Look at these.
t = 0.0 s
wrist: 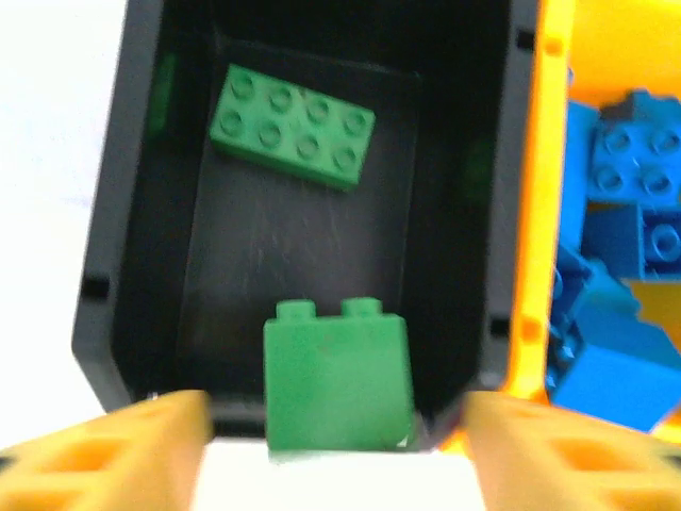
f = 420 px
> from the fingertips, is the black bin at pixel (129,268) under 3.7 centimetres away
no
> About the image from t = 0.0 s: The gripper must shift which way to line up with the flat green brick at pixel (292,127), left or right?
left
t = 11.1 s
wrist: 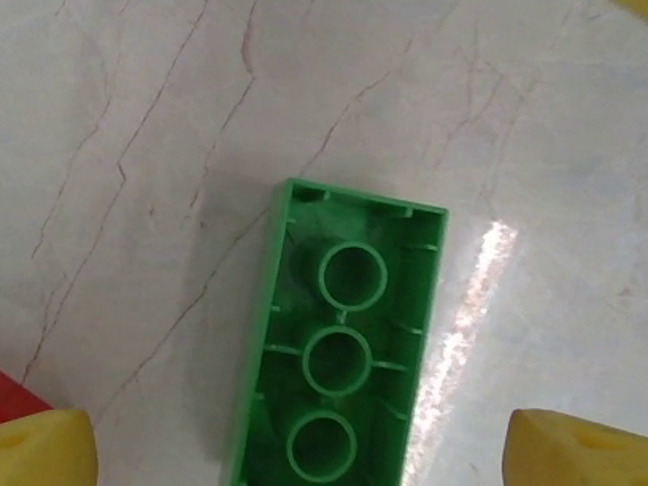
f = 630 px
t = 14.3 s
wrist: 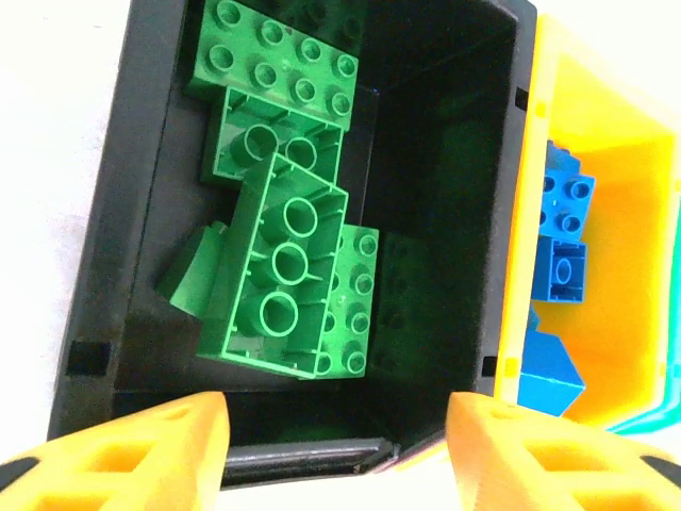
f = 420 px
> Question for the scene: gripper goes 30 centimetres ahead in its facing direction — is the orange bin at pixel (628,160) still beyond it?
no
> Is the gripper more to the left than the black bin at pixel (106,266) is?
no
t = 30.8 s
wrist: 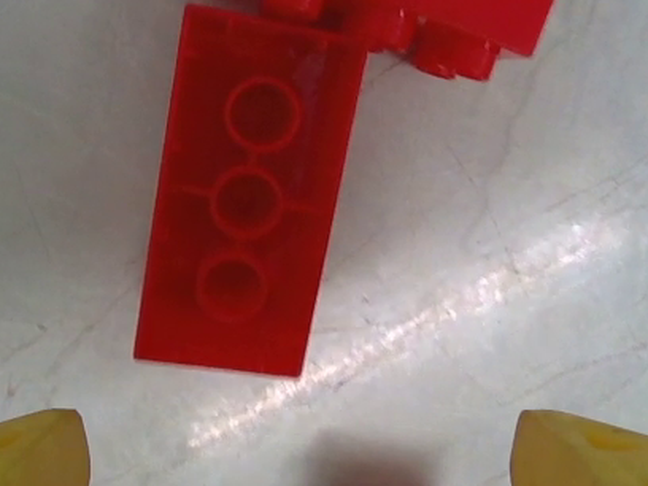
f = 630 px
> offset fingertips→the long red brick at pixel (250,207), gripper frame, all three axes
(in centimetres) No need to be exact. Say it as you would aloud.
left by one centimetre, up by two centimetres, forward by three centimetres
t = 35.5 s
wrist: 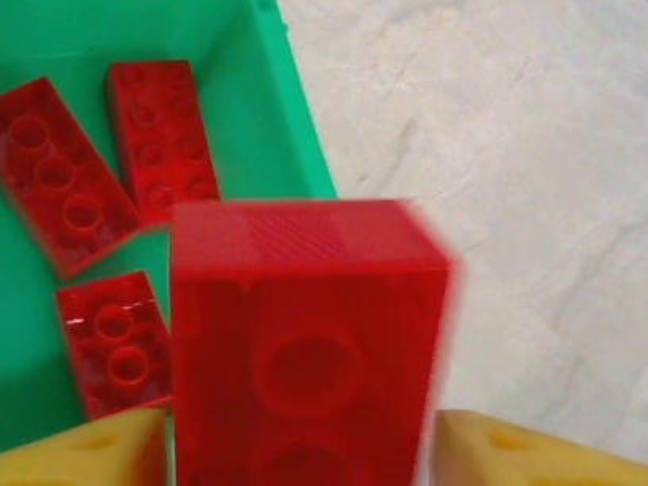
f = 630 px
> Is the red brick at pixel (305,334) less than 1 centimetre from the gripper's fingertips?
no
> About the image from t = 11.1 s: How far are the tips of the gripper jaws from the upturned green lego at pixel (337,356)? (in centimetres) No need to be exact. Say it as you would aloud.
three centimetres
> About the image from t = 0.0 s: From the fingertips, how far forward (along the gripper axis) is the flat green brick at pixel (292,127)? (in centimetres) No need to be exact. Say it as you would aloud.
eleven centimetres
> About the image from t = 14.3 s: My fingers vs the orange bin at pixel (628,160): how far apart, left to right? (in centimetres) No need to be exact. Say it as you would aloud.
right by fifteen centimetres
